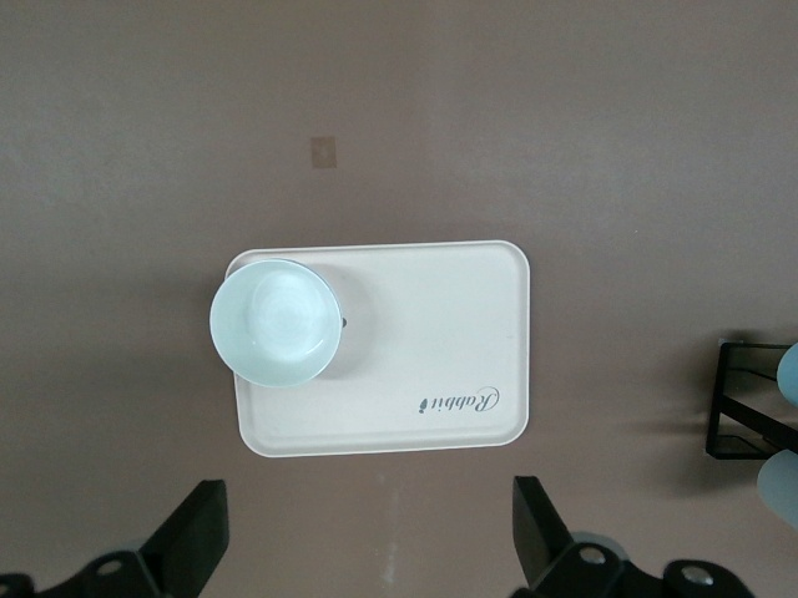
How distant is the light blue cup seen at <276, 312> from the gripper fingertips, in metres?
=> 0.341
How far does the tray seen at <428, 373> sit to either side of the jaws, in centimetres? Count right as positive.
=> 3.7
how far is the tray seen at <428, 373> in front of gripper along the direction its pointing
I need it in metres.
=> 0.346
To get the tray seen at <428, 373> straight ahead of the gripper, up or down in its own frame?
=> down
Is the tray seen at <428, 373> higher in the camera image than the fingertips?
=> yes
